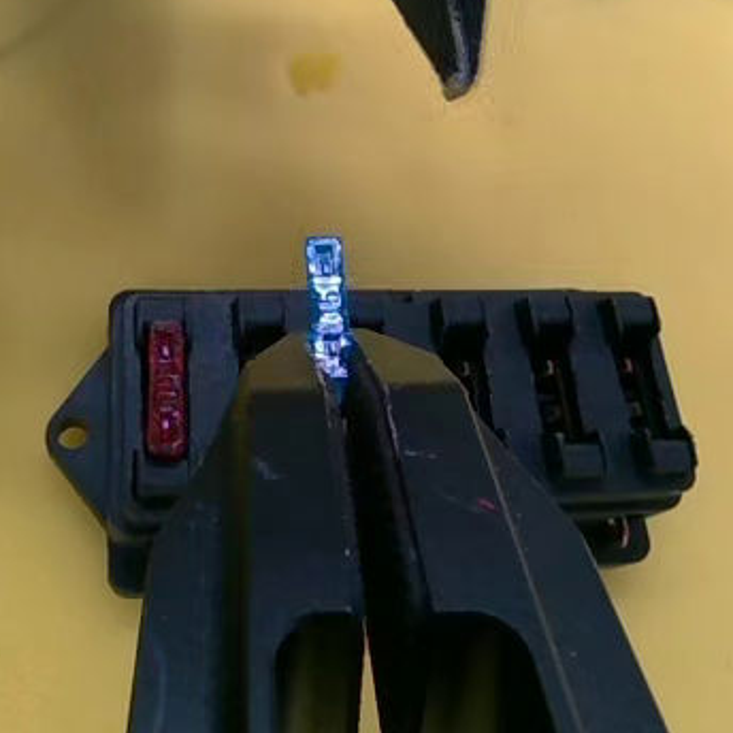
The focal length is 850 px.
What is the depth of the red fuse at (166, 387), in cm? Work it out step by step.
Physical span ≈ 2.0 cm
Edges: (166, 322), (166, 461)
Span in the image = 461 − 322 = 139 px
Distance = focal length × physical span / span in the image = 850 × 2.0 / 139 = 12.2 cm
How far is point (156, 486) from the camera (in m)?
0.117
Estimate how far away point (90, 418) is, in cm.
13.6
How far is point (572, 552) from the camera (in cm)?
6.5
